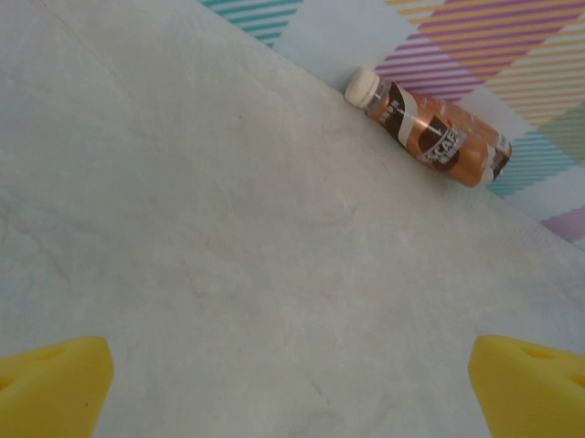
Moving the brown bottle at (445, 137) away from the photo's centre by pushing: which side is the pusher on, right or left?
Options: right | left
left

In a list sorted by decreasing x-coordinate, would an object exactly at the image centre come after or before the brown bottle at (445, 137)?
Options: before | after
after

